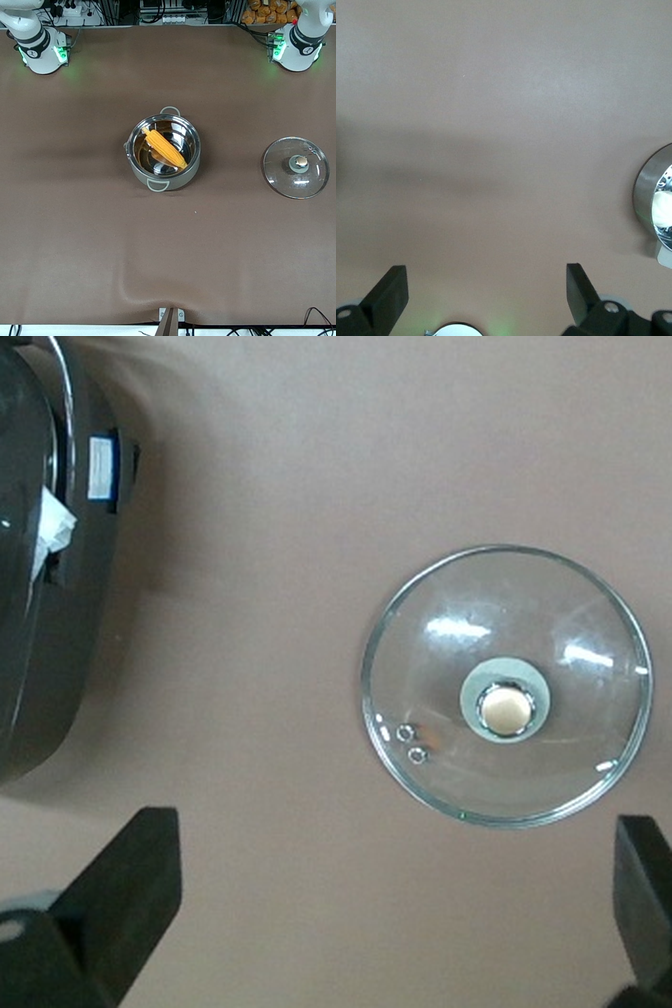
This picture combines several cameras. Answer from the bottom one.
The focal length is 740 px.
how wide would u say the lid near <507, 711> is
1) 24.1 centimetres
2) 14.2 centimetres
-> 1) 24.1 centimetres
